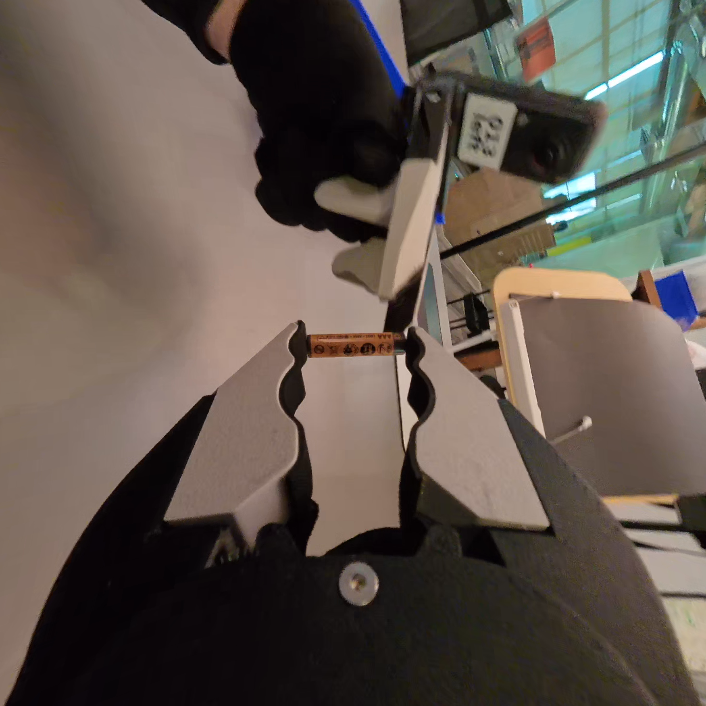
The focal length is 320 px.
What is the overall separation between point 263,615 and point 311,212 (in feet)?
0.635

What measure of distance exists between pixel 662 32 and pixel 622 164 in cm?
142.1

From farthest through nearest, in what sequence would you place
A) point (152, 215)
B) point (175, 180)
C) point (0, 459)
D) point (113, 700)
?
1. point (175, 180)
2. point (152, 215)
3. point (0, 459)
4. point (113, 700)

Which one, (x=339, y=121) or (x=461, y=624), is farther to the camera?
(x=339, y=121)

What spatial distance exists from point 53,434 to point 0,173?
148 mm

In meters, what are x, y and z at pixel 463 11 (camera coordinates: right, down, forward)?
(0.425, -1.309, 1.278)

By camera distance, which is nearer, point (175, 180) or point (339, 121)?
point (339, 121)

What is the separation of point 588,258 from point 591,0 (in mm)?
2950

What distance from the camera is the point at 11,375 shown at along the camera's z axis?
6.70 inches

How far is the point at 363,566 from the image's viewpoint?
0.168 feet

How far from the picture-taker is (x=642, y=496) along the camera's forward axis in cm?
40.3

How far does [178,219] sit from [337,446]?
262 millimetres

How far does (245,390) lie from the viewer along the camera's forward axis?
0.310 ft

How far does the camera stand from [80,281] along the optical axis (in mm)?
204

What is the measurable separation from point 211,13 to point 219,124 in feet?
0.543

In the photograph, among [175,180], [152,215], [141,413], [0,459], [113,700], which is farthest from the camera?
[175,180]

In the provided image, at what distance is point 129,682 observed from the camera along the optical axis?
0.129 ft

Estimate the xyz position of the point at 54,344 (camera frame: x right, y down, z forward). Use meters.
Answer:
(-0.169, -0.004, 0.187)

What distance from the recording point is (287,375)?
0.100 metres

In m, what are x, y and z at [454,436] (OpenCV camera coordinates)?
(0.025, 0.021, 0.079)

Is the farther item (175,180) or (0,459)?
(175,180)

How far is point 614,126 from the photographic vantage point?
15.187 ft

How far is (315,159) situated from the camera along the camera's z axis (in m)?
0.178
